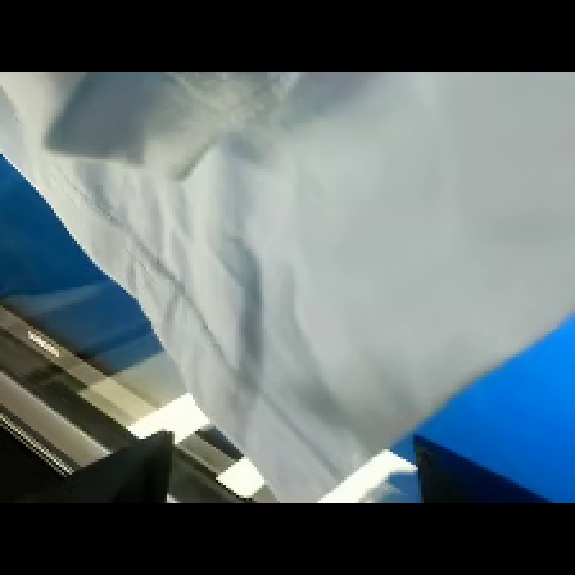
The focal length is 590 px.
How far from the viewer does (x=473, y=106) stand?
4.79 inches

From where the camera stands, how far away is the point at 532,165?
11.9 centimetres

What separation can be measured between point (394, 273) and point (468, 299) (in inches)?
0.75

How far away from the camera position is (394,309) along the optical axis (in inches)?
5.98

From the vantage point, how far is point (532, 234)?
0.12 m

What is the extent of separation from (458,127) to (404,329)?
0.05 meters

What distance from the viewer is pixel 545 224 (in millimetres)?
122

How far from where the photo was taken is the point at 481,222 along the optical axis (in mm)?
130

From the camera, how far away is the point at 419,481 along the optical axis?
160 mm

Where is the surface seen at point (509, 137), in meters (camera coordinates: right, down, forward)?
(0.053, -0.037, 0.120)

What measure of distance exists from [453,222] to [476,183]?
10 mm

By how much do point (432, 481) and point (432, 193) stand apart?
0.07 meters

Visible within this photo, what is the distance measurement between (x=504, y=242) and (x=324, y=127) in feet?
0.17

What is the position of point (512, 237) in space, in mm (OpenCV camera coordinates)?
(56, -18, 127)

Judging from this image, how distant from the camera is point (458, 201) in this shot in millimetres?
131

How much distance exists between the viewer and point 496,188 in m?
0.12

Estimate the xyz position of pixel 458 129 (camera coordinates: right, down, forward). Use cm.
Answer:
(4.4, -4.1, 12.5)
